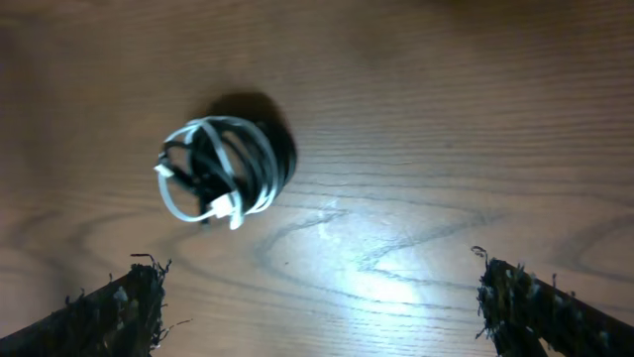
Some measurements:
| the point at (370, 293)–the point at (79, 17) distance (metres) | 0.342 |
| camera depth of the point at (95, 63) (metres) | 0.280 |
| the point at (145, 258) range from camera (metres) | 0.320 |
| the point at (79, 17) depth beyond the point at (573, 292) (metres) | 0.043 |
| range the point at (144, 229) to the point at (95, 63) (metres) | 0.156 |
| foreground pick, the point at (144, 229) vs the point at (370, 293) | point at (370, 293) |
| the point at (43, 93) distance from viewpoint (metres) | 0.302 |
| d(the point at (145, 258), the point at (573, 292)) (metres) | 0.368 |
